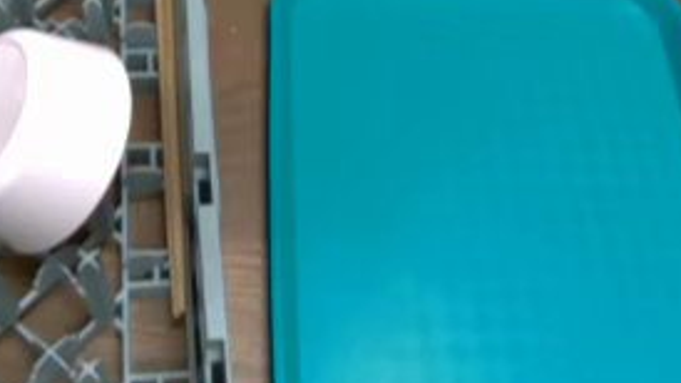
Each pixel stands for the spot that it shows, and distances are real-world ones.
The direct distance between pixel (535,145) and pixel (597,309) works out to 11.5cm.
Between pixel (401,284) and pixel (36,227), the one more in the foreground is pixel (36,227).
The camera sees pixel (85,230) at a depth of 45.7cm.
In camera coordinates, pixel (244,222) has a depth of 49.0cm.
